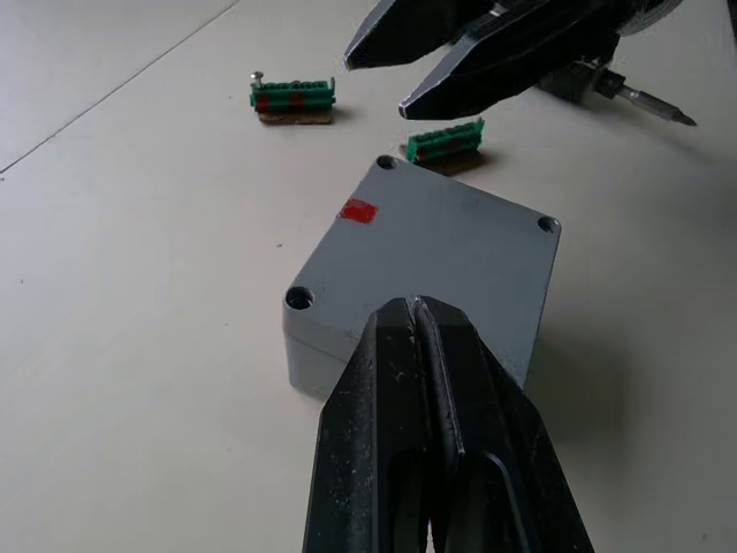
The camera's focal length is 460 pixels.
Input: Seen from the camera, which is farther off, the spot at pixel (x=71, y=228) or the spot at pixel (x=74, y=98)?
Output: spot at pixel (x=74, y=98)
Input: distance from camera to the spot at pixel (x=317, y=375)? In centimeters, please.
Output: 16
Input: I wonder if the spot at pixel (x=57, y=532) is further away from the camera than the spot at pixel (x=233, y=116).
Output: nope
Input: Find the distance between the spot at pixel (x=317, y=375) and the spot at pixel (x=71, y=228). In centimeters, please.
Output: 14
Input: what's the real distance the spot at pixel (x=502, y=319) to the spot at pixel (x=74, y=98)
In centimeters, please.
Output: 27
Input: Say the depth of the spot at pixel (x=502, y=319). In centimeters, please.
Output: 13
